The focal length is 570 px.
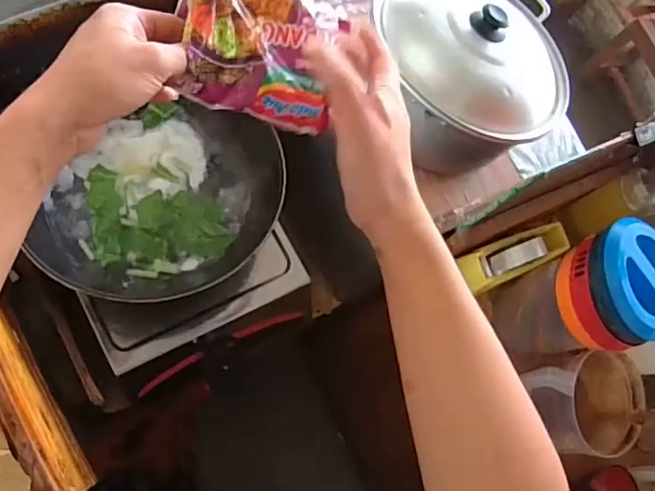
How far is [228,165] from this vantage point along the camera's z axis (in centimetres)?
68.4

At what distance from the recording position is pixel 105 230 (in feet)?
2.05

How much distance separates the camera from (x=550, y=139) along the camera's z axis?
1022 millimetres

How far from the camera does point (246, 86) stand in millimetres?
371

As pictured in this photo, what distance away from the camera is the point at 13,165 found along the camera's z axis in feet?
0.91

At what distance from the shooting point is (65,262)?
0.58 meters

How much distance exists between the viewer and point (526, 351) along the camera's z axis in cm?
74.7

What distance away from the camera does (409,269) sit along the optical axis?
376 millimetres
